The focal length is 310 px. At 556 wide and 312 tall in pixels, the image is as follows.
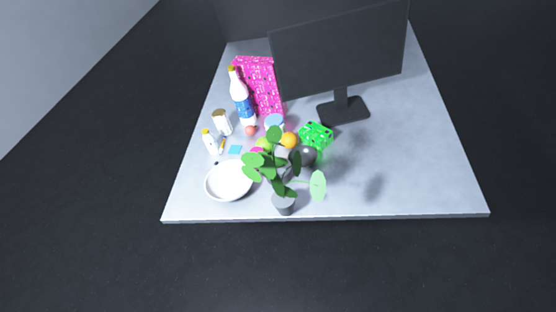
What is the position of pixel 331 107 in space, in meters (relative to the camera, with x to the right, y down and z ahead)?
(0.248, -0.228, 1.445)

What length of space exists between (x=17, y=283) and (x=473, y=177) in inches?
103.23

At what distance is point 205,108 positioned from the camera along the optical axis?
1647mm

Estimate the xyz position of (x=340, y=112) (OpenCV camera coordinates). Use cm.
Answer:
(28.4, -19.7, 140.8)

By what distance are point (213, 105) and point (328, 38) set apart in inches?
29.53

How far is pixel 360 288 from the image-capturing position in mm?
1575

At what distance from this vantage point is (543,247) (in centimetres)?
154.3

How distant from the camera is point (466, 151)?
201.0cm

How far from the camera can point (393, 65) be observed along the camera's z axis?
1.279 meters

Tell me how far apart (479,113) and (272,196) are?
188.9 centimetres

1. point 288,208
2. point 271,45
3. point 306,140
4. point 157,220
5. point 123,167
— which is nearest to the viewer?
point 288,208

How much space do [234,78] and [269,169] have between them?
0.593 metres

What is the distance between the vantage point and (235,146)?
139.6cm

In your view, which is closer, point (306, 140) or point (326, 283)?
point (306, 140)

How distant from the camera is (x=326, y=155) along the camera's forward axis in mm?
1266

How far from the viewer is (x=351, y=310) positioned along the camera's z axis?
1514 millimetres

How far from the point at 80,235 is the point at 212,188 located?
149.2cm

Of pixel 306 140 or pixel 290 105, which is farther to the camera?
pixel 290 105

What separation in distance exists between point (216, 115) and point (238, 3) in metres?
0.920

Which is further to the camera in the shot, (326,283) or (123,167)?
(123,167)

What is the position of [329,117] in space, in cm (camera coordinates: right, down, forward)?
(23.2, -17.6, 140.2)

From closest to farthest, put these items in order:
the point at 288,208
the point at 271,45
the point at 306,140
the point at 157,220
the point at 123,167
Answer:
1. the point at 288,208
2. the point at 271,45
3. the point at 306,140
4. the point at 157,220
5. the point at 123,167

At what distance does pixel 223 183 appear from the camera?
1263 millimetres
